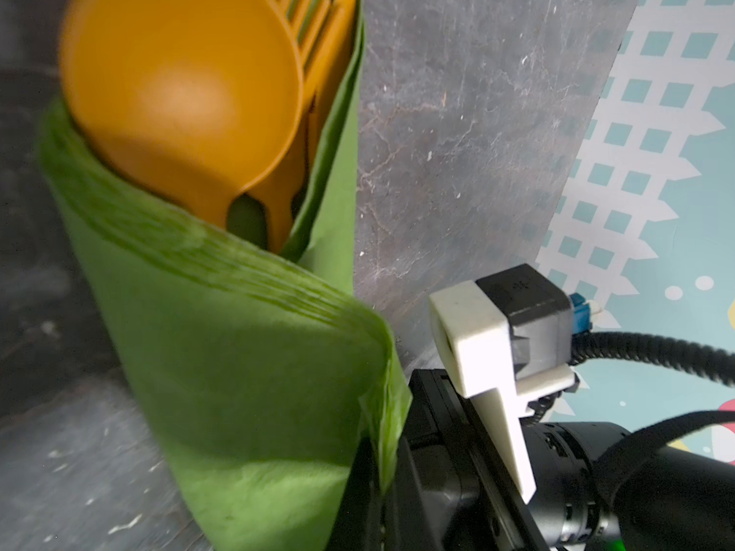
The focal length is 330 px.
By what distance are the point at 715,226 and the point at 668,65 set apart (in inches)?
9.07

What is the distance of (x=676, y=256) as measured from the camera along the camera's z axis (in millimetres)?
478

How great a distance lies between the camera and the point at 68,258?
0.228 feet

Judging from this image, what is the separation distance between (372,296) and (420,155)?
0.226ft

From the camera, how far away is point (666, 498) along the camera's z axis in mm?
143

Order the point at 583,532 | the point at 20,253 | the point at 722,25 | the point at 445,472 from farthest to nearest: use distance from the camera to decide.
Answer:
1. the point at 722,25
2. the point at 583,532
3. the point at 445,472
4. the point at 20,253

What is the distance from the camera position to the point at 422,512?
0.219 ft

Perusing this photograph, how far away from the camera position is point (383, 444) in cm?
8.0

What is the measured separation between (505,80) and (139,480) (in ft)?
0.816

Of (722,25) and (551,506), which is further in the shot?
(722,25)

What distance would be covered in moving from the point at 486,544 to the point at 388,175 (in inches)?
6.09

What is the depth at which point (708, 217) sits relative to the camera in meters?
0.451

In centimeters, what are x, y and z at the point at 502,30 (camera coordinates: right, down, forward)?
(7.3, -12.4, 17.1)

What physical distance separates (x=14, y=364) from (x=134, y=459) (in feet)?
0.145

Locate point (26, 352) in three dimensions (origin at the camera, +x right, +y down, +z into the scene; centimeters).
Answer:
(-7.0, 1.5, 7.0)

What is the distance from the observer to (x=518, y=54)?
0.197m

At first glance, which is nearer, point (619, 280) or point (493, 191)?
point (493, 191)

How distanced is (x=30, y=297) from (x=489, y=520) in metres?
0.168

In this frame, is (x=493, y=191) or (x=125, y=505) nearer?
(x=125, y=505)

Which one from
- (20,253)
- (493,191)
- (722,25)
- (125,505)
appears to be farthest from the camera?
(722,25)

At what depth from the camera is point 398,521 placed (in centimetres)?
6.4

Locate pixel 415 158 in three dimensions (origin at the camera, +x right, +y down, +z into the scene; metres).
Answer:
(0.023, -0.052, 0.153)

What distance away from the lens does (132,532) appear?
108 mm
